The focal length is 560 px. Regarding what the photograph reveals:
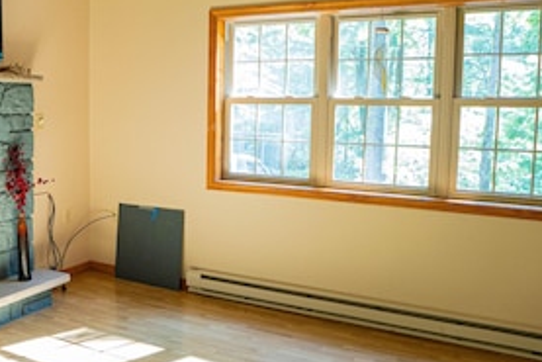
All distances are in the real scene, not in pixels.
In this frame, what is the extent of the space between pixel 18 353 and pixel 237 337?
138cm

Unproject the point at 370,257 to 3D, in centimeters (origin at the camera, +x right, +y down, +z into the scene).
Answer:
(63, 50, 406)

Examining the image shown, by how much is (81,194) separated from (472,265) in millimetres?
2993

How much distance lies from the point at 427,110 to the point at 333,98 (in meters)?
0.61

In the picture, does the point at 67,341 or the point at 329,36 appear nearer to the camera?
the point at 67,341

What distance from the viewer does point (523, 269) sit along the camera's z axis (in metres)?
3.80

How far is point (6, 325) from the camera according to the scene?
3.52 metres

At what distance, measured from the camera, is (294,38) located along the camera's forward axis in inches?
166

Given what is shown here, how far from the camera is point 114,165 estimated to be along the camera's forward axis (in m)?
4.66

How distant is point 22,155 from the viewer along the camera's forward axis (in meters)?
3.77

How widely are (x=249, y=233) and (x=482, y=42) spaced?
2020 millimetres

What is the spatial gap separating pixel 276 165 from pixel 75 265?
1.94 metres

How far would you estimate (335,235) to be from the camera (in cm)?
412

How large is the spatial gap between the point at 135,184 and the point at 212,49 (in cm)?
131

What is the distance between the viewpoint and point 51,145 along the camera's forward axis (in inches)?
168

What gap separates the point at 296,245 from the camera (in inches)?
166

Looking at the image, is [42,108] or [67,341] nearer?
[67,341]

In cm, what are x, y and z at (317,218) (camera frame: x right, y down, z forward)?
(29, 25, 414)

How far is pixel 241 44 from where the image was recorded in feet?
14.2

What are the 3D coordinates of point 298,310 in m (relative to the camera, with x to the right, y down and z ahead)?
(0.15, 0.92, 4.21)
